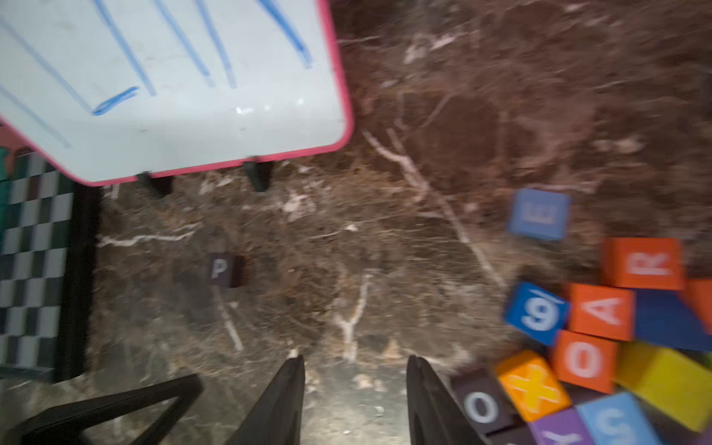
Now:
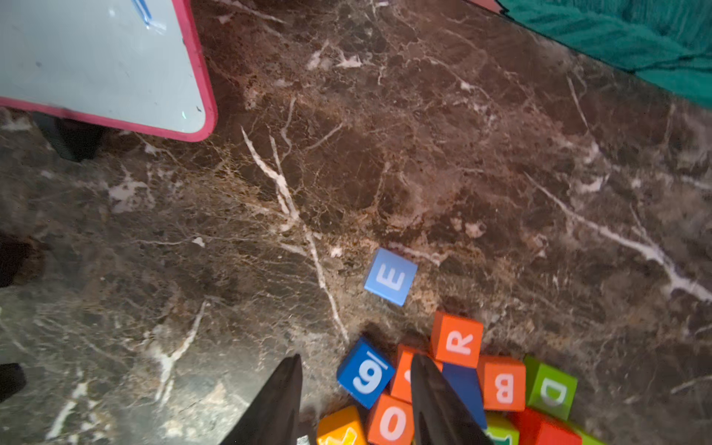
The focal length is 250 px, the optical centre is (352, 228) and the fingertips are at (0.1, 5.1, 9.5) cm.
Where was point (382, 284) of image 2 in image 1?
[532, 222]
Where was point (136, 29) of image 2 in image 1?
[301, 75]
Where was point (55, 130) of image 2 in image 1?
[255, 171]
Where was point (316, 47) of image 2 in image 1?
[409, 42]
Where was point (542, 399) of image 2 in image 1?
out of view
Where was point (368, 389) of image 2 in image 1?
[543, 326]
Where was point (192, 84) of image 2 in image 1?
[335, 104]
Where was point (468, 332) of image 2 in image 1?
[657, 251]
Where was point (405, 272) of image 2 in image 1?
[556, 205]
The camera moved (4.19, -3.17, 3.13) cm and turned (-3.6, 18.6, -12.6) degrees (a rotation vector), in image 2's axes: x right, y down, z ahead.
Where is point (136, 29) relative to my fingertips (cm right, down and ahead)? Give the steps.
Match in image 1: (301, 75)
Lens distortion: small
With the camera's turn undone = (301, 75) rotated by (3.6, -18.6, 12.6) degrees = (248, 16)
Parallax in x = 248 - 136 = 112 px
Pixels from centre = 248 - 352 = -104 px
Depth = (focal length × move right - pixels from centre × move ahead) / parallax = (250 × 4.19 - (-104) × 3.13) / 112 = (1047.5 - (-325.52)) / 112 = 1373.02 / 112 = 12.3 cm
Right of the camera ≈ -10.6 cm
Down from the camera ≈ -9.2 cm
From the fingertips = (right, down, depth) - fingertips = (-10.6, -9.2, 12.3) - (0.1, 5.1, 9.5) = (-10.7, -14.3, 2.8) cm
Would closing now pinch that exact spot? no
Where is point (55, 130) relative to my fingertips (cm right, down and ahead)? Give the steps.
Match in image 1: (255, 171)
Lens distortion: small
With the camera's turn undone = (255, 171) rotated by (3.6, -18.6, 12.6) degrees = (163, 106)
Parallax in x = 163 - 55 = 108 px
Pixels from centre = 163 - 352 = -189 px
Depth = (focal length × move right - pixels from centre × move ahead) / parallax = (250 × 4.19 - (-189) × 3.13) / 108 = (1047.5 - (-591.57)) / 108 = 1639.07 / 108 = 15.2 cm
Right of the camera ≈ -18.1 cm
Down from the camera ≈ -5.6 cm
From the fingertips = (right, down, depth) - fingertips = (-18.1, -5.6, 15.2) - (0.1, 5.1, 9.5) = (-18.2, -10.7, 5.7) cm
Would closing now pinch that exact spot? no
